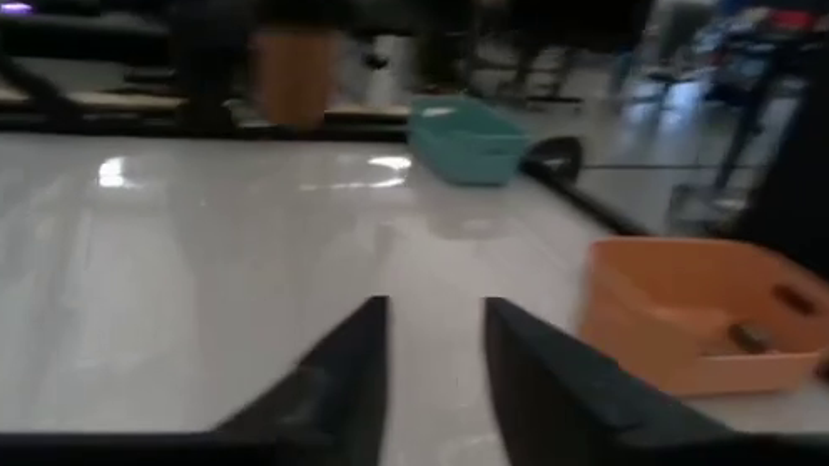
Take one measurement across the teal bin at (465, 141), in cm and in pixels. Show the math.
Real size ≈ 14.0 cm
Edge pixels: (410, 141), (527, 141)
Size in the image = 527 - 410 = 117 px
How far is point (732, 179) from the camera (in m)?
3.24
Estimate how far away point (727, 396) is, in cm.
33.4
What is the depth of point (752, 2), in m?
2.53
